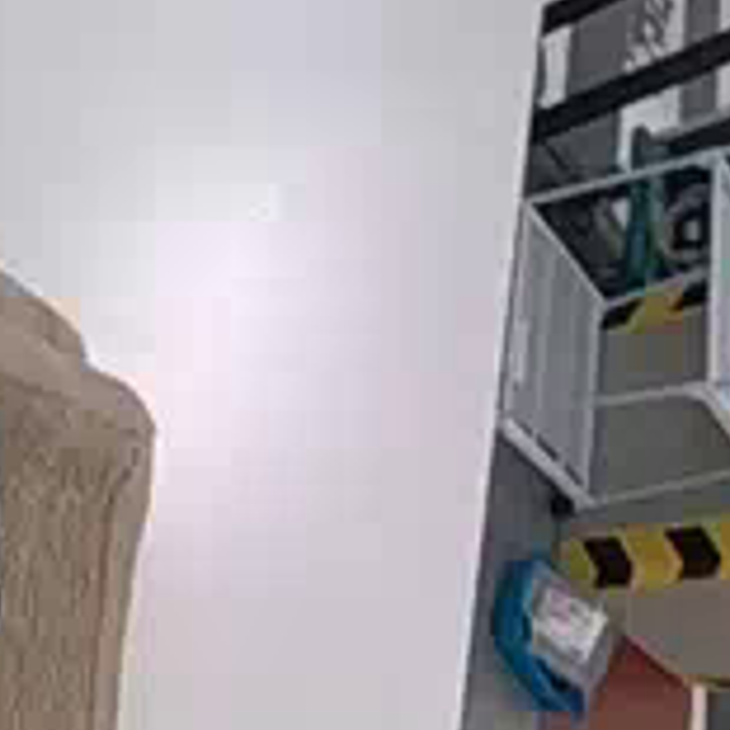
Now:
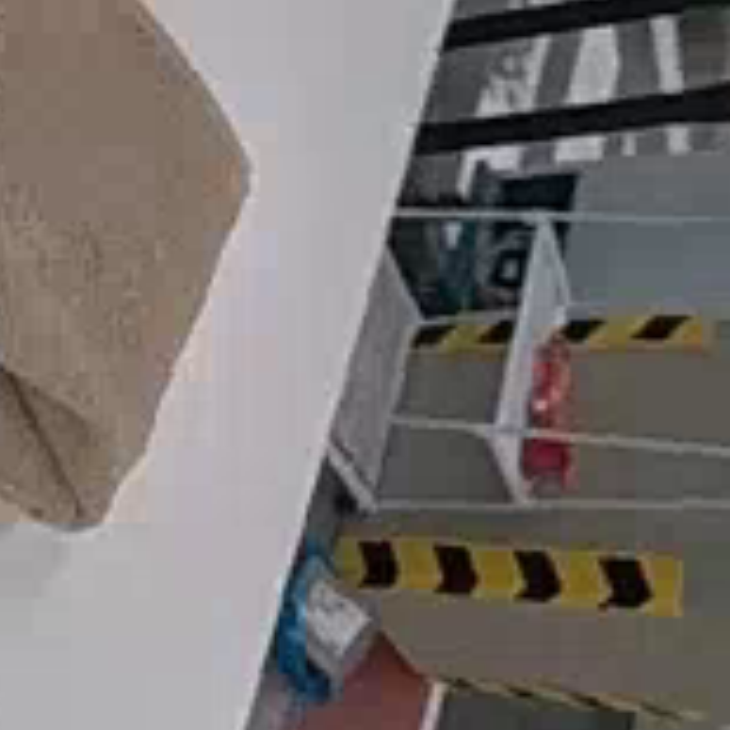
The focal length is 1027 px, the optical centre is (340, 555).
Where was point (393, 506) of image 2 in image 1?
[614, 499]
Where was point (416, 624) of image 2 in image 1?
[662, 619]
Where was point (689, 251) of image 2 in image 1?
out of view
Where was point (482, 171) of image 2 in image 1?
[642, 138]
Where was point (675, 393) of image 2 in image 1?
out of view
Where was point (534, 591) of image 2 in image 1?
out of view
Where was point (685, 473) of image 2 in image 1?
out of view
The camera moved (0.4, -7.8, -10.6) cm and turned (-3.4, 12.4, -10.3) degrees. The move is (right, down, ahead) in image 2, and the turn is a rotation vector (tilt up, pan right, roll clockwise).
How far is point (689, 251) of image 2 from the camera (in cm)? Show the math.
Match in image 1: out of view, so can't triangulate
Depth by eye ≈ 237.8 cm
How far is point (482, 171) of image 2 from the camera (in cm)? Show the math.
Match in image 1: (642, 138)
Lens distortion: small
With the camera's turn undone = (642, 138) rotated by (3.4, -12.4, 10.3) degrees = (489, 127)
Shift in y = 127 - 171 = -44 px
Pixels from centre = 127 - 555 = -428 px
Depth = (focal length · move down - pixels from centre · move ahead) / shift = (1027 · (-7.8) - (-428) · (-10.6)) / (-44) = (-8010.6 - 4536.8) / (-44) = -12547.4 / (-44) = 285.2 cm
